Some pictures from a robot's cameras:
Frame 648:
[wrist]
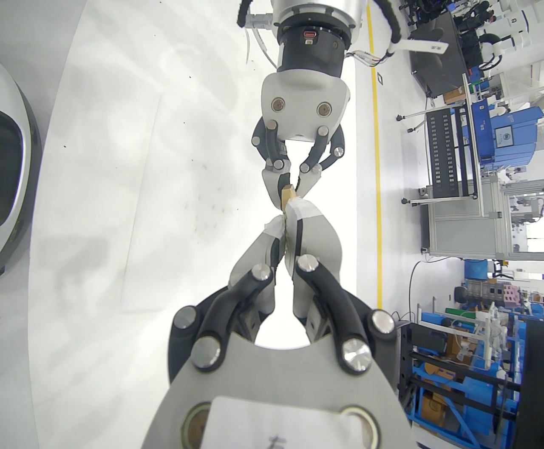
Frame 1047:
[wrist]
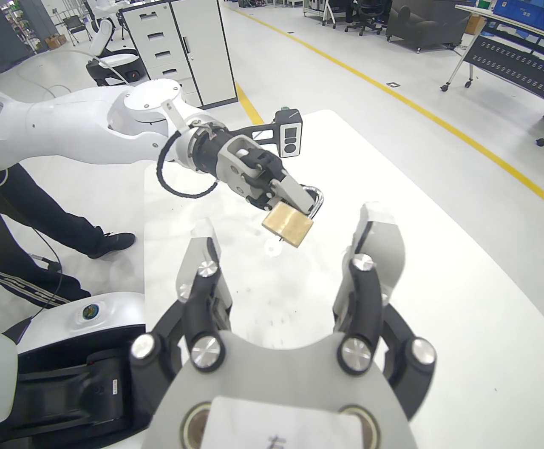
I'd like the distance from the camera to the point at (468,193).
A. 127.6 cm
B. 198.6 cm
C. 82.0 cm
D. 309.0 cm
A
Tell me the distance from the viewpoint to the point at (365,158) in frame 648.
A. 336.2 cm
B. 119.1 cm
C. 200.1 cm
C
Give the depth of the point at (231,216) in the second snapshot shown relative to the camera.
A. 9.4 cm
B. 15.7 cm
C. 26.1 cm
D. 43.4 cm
D
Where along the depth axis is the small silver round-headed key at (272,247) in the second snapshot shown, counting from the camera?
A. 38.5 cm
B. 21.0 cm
A
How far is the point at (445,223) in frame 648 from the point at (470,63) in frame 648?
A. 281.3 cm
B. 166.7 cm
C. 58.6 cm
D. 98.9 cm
A
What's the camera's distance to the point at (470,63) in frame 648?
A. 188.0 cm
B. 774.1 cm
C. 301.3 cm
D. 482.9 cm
C
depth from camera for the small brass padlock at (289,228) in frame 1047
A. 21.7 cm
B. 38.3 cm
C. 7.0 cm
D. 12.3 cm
A
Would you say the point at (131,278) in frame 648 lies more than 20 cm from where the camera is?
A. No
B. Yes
B
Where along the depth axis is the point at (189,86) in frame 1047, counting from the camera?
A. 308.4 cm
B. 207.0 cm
B
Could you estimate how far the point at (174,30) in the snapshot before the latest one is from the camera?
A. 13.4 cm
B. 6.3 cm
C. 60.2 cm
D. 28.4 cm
D
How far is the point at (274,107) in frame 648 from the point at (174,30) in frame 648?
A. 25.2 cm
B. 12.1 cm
A
